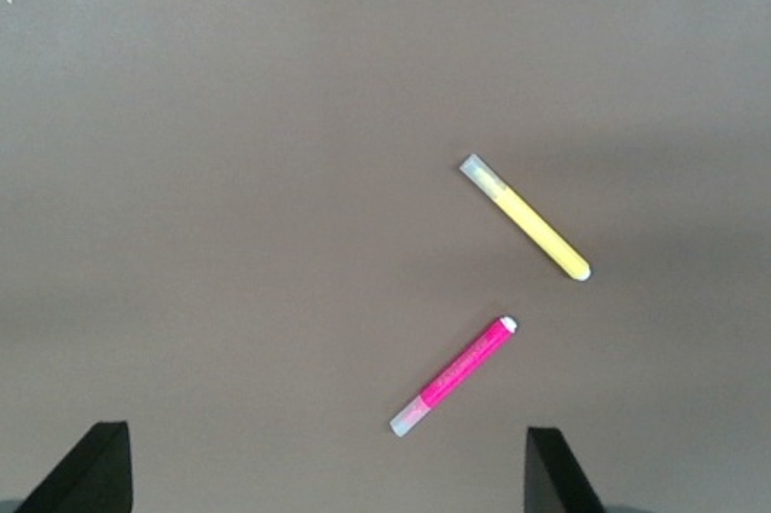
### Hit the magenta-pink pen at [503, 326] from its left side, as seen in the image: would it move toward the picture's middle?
No

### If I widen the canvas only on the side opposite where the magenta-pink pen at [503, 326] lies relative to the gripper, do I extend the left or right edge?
Left

